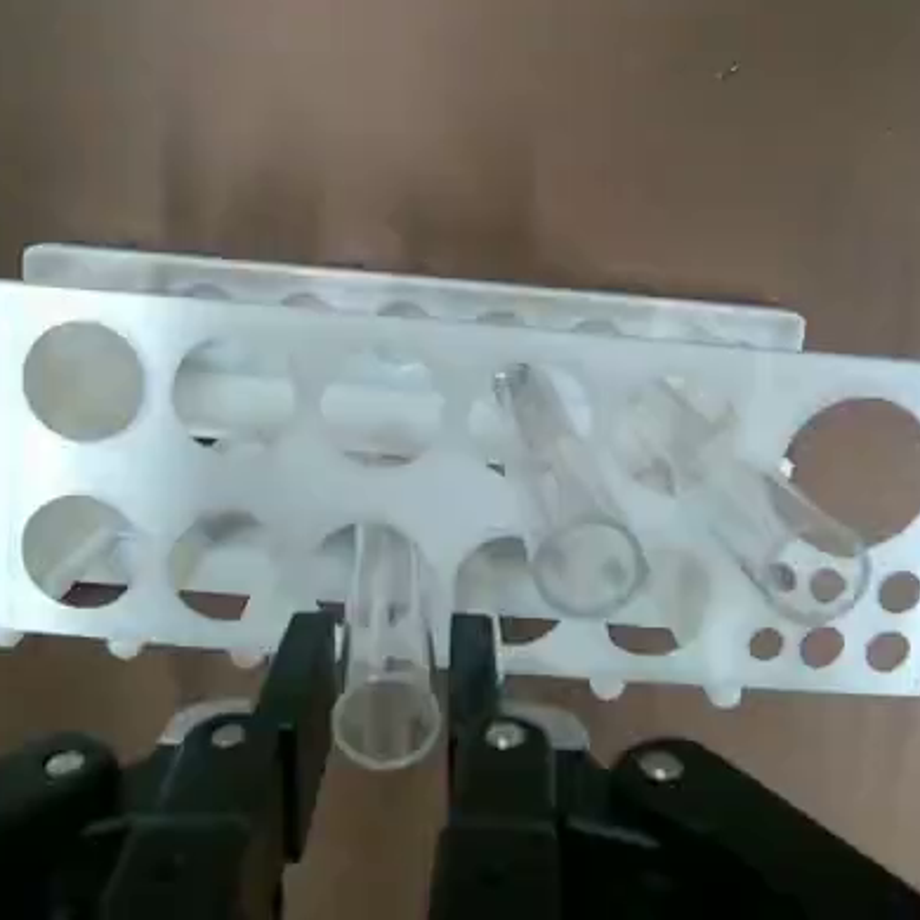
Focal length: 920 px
Estimate the camera's range to the test tube at (388, 718). Answer: About 13.3cm.
How wide does the hand have to open to take the test tube at (388, 718)? Answer: About 1.3cm.
